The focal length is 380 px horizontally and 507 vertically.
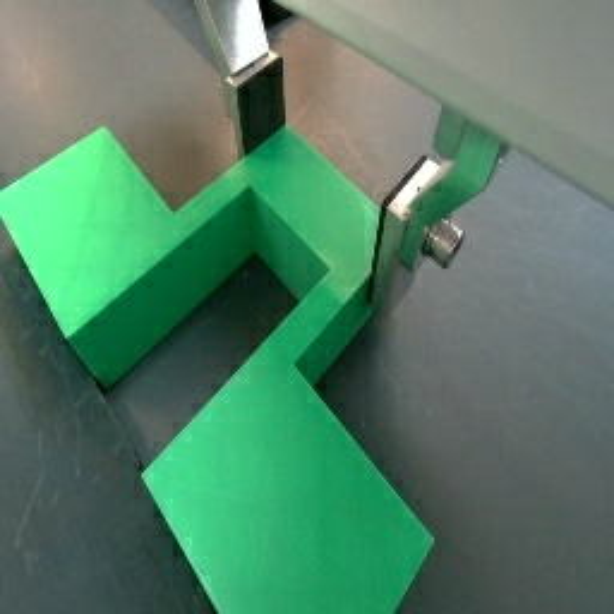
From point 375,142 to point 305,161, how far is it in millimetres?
64

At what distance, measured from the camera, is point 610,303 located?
6.21 inches

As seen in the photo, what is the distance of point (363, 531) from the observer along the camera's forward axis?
0.304 ft

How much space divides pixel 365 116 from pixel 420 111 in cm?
3.1

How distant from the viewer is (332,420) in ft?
0.34

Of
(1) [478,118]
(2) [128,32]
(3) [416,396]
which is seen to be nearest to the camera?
(1) [478,118]

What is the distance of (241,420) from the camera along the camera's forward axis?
10.3 cm

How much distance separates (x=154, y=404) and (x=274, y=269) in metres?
0.06

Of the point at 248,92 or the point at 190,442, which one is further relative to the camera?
the point at 248,92

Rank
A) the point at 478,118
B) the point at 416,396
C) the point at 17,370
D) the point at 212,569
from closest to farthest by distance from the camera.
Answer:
the point at 478,118 < the point at 212,569 < the point at 17,370 < the point at 416,396

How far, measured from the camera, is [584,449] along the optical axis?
0.13 meters

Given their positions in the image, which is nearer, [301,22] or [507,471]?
[507,471]

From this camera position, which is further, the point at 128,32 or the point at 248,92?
the point at 128,32

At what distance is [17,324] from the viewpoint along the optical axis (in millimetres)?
126

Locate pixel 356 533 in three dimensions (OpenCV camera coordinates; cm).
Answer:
(1.4, 4.2, 9.2)

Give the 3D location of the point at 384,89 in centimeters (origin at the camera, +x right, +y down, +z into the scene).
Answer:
(4.9, -9.3, 21.3)

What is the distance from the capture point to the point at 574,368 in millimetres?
145

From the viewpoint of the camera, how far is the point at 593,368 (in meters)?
0.14

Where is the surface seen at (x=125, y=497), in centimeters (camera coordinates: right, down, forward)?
(-5.1, 4.2, 10.8)

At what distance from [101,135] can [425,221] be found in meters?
0.13

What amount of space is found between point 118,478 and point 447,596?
0.10m

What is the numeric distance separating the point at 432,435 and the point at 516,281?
0.07 m

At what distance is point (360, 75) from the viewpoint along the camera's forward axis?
21.8 cm
